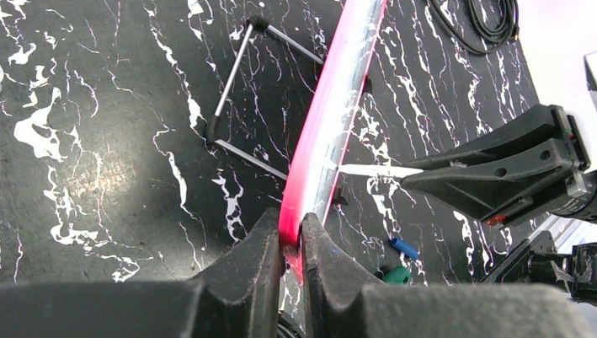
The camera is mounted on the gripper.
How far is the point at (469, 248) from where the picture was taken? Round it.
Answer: Approx. 21 in.
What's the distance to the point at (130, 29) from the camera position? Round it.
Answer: Approx. 13 in.
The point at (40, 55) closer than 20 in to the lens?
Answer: Yes.
